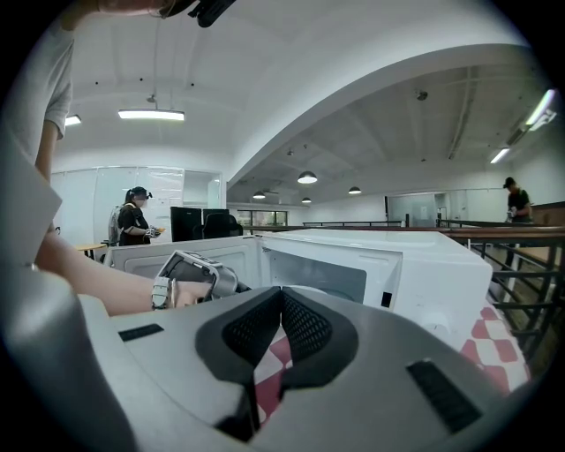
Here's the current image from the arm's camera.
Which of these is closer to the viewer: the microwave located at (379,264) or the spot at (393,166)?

microwave located at (379,264)

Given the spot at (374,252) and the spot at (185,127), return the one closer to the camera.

spot at (374,252)

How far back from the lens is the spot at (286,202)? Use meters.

6.6

